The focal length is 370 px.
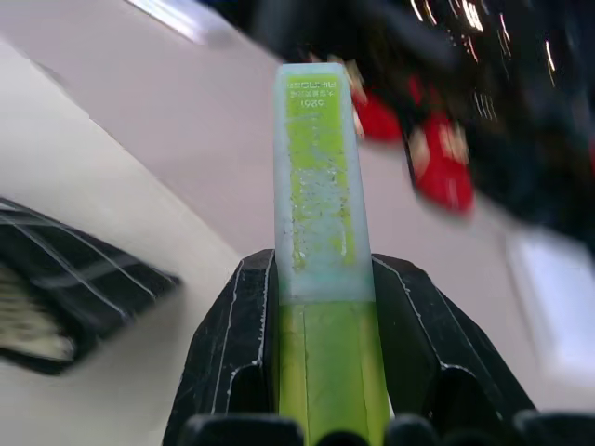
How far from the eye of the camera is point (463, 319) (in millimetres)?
66

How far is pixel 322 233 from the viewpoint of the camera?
0.09m

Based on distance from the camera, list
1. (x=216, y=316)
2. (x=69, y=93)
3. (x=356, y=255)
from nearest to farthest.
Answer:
1. (x=216, y=316)
2. (x=356, y=255)
3. (x=69, y=93)

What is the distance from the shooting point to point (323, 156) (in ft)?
0.34

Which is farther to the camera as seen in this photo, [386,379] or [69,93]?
[69,93]

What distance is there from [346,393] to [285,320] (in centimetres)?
2.0

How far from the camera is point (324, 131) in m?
0.11

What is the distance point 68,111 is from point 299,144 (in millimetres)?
362

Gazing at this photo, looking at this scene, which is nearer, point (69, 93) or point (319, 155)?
point (319, 155)

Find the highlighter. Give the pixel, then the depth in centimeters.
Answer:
(316, 186), 9.9 centimeters

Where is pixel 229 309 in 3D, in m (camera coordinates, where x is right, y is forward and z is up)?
(-0.012, 0.068, -0.016)

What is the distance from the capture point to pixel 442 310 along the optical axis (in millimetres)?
67

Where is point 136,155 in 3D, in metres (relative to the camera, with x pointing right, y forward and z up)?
(-0.156, 0.359, 0.066)

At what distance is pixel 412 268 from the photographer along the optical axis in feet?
0.27

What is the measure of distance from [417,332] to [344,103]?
0.242 ft

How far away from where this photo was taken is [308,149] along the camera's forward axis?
0.339 ft

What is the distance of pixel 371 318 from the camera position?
84mm

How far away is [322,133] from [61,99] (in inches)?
15.03
